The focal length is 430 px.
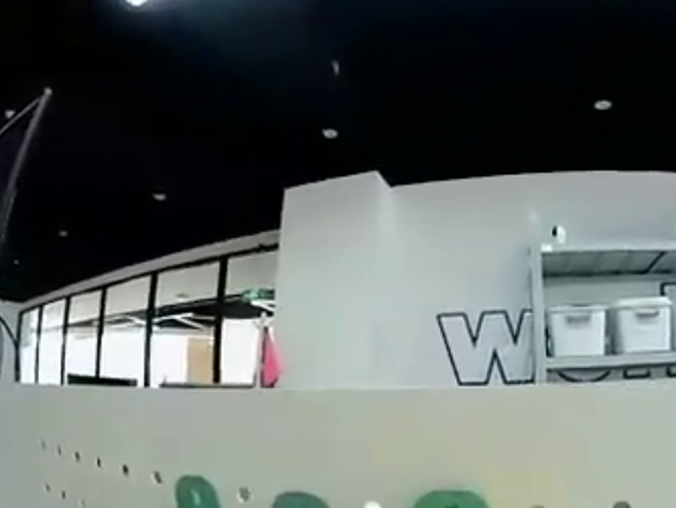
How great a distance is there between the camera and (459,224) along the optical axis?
272.1cm

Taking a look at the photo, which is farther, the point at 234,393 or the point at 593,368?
the point at 593,368

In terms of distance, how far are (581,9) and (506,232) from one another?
57.94 inches

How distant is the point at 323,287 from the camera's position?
9.194 feet

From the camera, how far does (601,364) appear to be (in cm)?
166.5

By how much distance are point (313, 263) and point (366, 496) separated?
2776mm

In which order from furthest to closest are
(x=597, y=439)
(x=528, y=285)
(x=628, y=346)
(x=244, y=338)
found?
(x=244, y=338)
(x=528, y=285)
(x=628, y=346)
(x=597, y=439)

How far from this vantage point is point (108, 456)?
0.177m

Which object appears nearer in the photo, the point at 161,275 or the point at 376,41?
the point at 376,41

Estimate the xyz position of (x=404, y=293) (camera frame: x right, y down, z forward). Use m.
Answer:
(0.430, 0.254, 2.727)

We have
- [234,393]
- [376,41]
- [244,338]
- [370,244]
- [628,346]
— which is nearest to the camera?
[234,393]

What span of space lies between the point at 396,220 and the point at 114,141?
7.046ft

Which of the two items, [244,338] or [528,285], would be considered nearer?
[528,285]

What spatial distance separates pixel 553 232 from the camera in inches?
79.08

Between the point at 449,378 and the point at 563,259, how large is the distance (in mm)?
1005

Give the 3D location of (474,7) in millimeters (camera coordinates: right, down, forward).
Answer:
(552, -1236, 1777)

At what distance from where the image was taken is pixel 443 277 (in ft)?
8.716

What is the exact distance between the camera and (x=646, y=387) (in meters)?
0.094

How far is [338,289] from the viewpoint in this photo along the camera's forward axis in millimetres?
2759

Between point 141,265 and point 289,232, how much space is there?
88.92 inches

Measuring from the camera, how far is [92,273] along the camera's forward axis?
178.31 inches

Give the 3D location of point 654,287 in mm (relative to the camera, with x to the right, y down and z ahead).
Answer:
(1918, 122, 2121)

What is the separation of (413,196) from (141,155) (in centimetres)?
203.5
